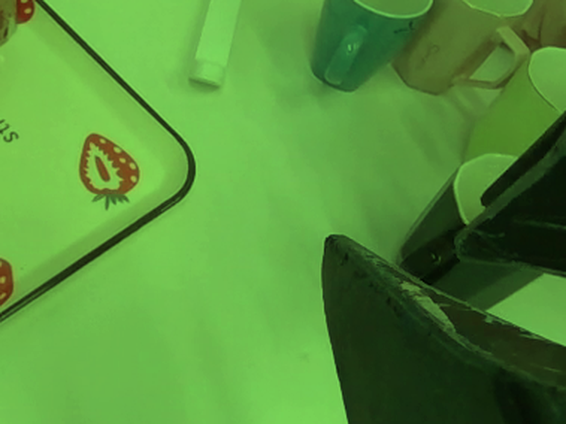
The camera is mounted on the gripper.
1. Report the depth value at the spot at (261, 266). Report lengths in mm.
Around 484 millimeters
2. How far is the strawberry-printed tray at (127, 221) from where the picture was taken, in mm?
Around 462 millimeters
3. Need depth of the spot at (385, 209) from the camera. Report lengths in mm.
Around 549 millimeters
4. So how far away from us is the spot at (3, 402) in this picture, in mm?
Around 373 millimeters
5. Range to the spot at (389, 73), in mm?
Around 641 millimeters
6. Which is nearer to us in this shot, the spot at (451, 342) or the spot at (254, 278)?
The spot at (451, 342)
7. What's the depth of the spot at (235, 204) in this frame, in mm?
Around 505 millimeters
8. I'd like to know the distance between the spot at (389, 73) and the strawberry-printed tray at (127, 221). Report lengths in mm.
Around 311 millimeters
